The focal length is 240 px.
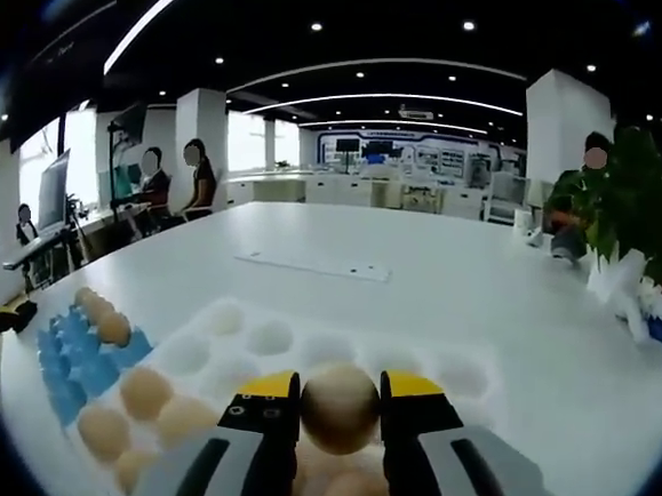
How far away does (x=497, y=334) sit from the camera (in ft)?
0.753

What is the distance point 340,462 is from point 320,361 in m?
0.084

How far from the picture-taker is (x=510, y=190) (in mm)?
2097

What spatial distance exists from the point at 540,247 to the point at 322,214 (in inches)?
28.68

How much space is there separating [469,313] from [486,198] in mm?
2513

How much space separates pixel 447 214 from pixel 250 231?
238.5cm

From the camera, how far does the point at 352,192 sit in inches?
105.24

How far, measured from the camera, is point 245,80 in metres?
3.843

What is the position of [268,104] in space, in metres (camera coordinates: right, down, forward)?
(-1.736, -3.925, 5.603)

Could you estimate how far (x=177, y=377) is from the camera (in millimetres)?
140

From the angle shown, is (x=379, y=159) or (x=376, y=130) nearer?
(x=379, y=159)

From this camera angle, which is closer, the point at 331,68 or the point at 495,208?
the point at 495,208

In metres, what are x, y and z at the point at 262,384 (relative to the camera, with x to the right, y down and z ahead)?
(-0.030, 0.058, 0.089)

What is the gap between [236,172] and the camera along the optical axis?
5840 millimetres

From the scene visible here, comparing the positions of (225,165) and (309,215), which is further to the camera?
(225,165)

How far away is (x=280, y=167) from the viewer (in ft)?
20.673

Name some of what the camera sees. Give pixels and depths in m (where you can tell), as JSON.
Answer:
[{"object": "tan egg", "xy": [340, 410], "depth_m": 0.084}, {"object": "potted green plant", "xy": [628, 205]}, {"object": "white egg tray", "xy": [314, 348], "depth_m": 0.189}, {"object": "flat white sheet", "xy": [314, 265], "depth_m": 0.429}]

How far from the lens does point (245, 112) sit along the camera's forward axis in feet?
18.518
